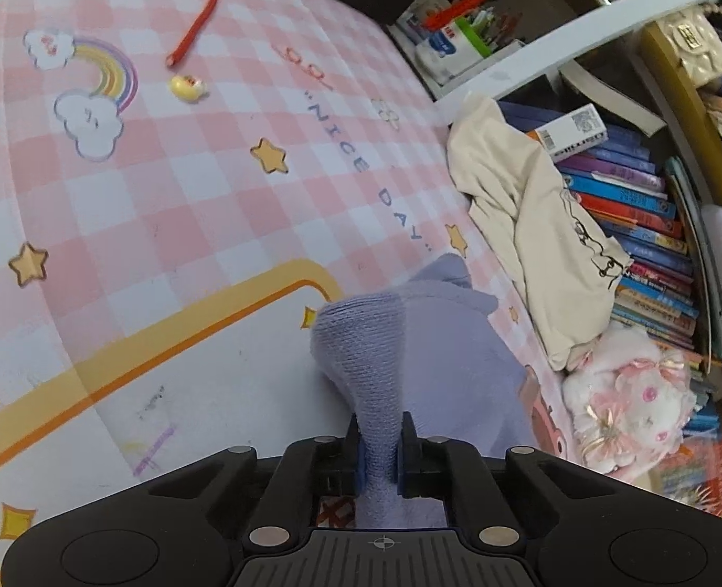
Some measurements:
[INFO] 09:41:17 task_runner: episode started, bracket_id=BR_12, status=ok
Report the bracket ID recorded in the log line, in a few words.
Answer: BR_12
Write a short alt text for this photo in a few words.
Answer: Gripper lifting purple-blue fabric above a pink checked tabletop
is the spot at pixel (115, 219) further away than 2.1 in from cam
(Y/N)
Answer: Y
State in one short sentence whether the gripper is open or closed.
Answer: The gripper is closed on a piece of fabric.
Does the spot at pixel (216, 65) fall at a range of less than 5 in from the camera? (Y/N)
Answer: N
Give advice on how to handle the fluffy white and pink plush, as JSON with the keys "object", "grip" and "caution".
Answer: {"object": "fluffy white and pink plush", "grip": "gentle pinch around the body", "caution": "avoid pulling on the ribbon bow"}
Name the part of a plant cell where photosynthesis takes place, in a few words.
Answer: The chloroplast
